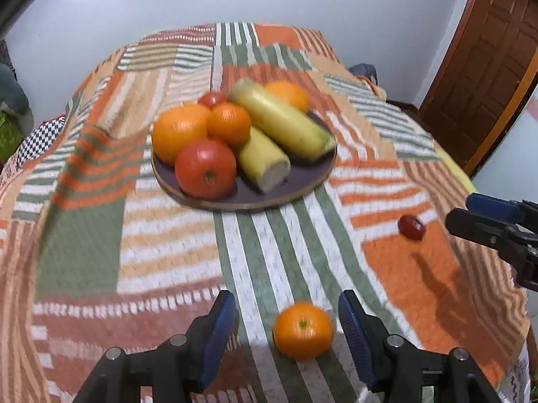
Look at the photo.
larger camera distance the loose orange or the red tomato: The red tomato
the loose orange physical width: 1.4 inches
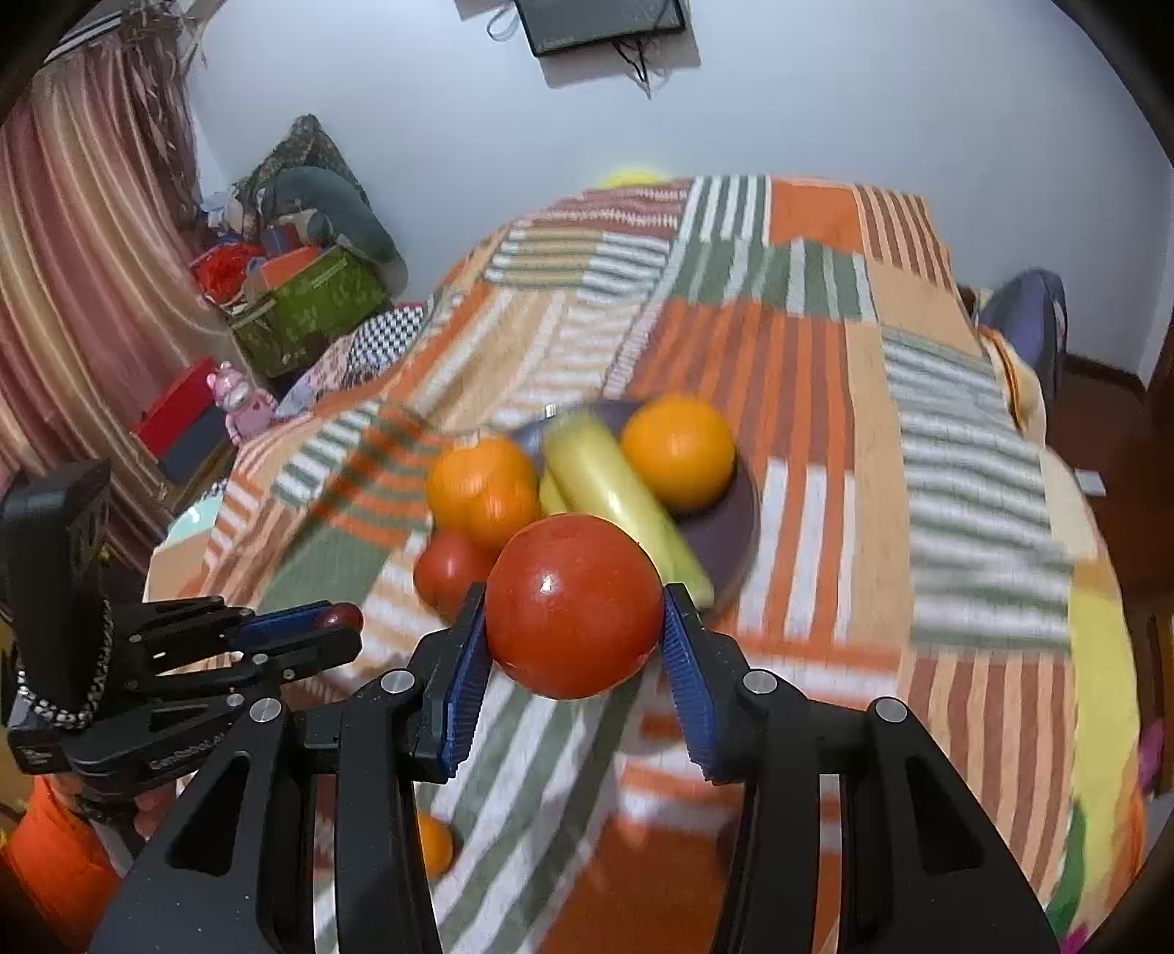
larger camera distance the big red tomato or the small orange: The small orange
the big red tomato physical width: 1.7 inches
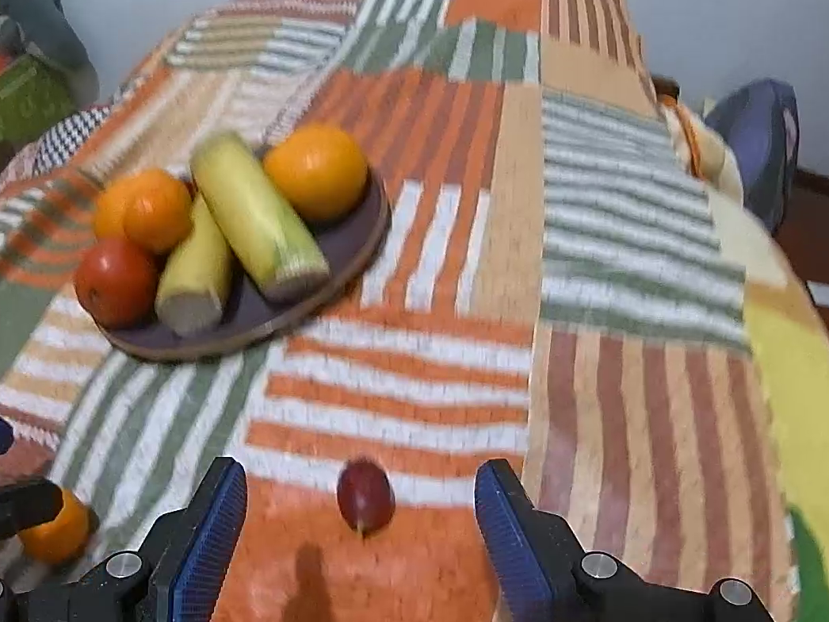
larger camera distance the plate or the small dark red fruit: The plate
the small dark red fruit physical width: 0.8 inches
